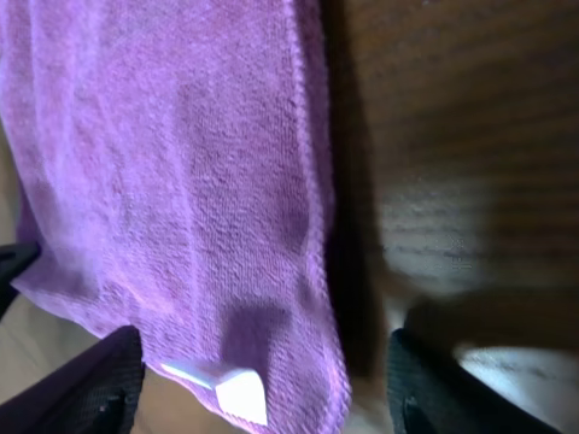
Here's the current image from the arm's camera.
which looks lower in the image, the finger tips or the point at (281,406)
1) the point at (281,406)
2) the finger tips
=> 1) the point at (281,406)
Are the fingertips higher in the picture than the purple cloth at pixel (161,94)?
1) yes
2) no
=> 2) no
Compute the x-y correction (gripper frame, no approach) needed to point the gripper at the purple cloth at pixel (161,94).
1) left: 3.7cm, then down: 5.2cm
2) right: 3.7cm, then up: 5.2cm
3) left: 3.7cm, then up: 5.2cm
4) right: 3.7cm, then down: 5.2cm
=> 3) left: 3.7cm, then up: 5.2cm
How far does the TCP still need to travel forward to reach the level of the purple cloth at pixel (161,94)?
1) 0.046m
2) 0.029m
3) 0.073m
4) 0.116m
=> 3) 0.073m
